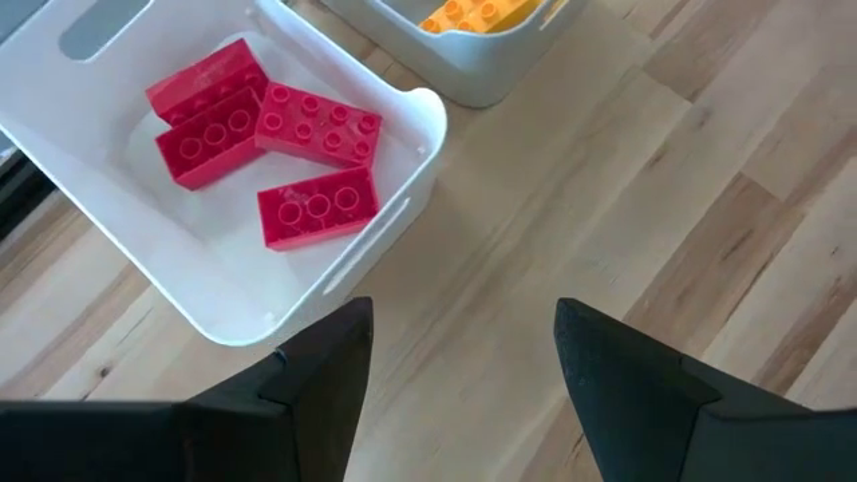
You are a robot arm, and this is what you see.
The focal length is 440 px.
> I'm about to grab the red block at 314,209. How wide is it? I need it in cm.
3.5cm
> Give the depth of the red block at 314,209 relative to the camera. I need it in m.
0.245m
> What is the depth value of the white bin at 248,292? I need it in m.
0.253m
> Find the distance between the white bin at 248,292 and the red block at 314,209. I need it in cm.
6.3cm
